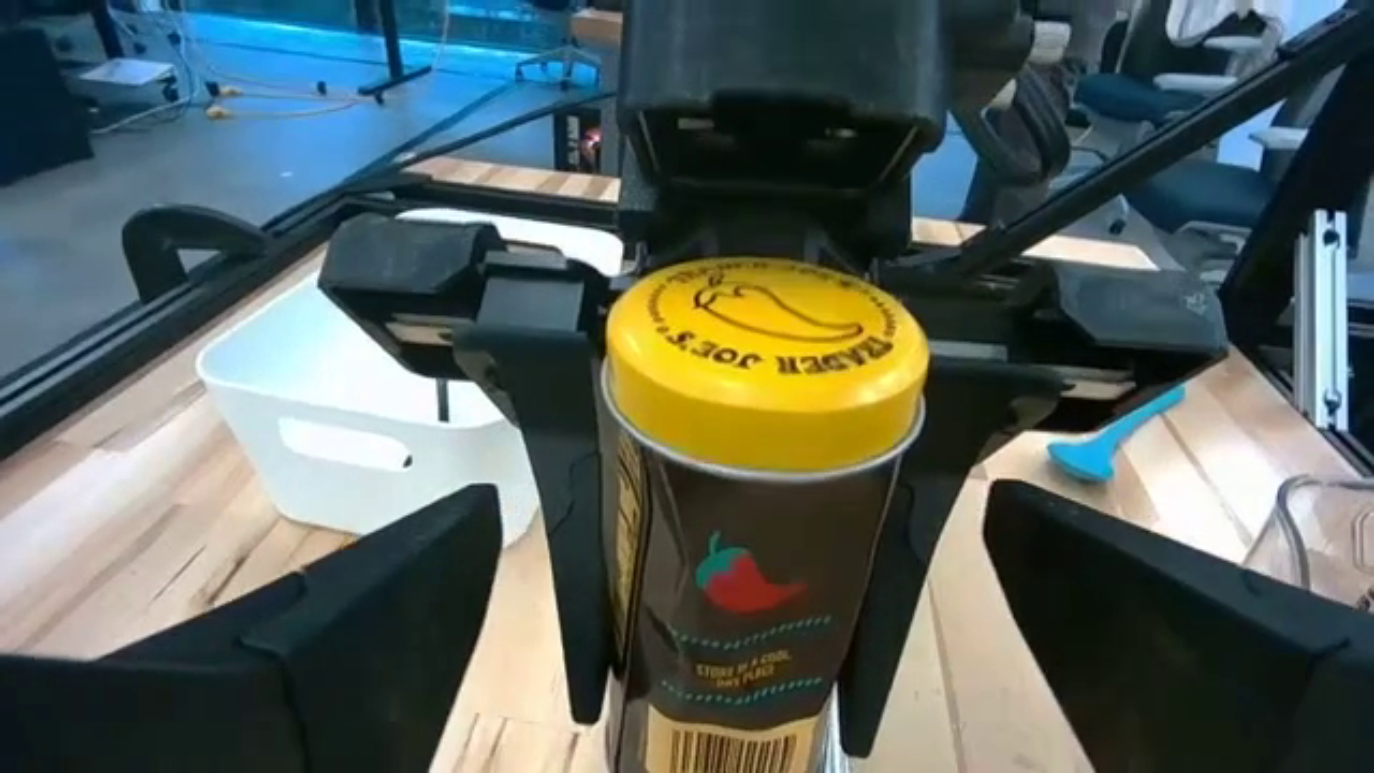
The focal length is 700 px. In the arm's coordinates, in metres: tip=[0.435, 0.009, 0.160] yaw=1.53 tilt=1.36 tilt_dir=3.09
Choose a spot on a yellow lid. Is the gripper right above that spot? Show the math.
Yellow lid: at (765, 353)
Where the gripper would land: (755, 514)
Gap right in the picture ≈ -0.003 m
Gap up in the picture ≈ 0.000 m
Picture right, in the arm's axes = (cos(yaw), sin(yaw)) = (cos(1.53), sin(1.53)) = (0.041, 0.999)
Picture up, in the arm's axes = (-sin(yaw), cos(yaw)) = (-0.999, 0.041)
Move = gap right × picture right + gap up × picture up = -0.003 × (0.041, 0.999) + 0.000 × (-0.999, 0.041) = (0.000, -0.003) m
New position = tip + move = (0.435, 0.009) + (0.000, -0.003) = (0.435, 0.006) m
Length of the move = √(0.000² + (-0.003)²) = 0.003 m
Lined up (within 0.02 m)? 0.003 < 0.02, so yes
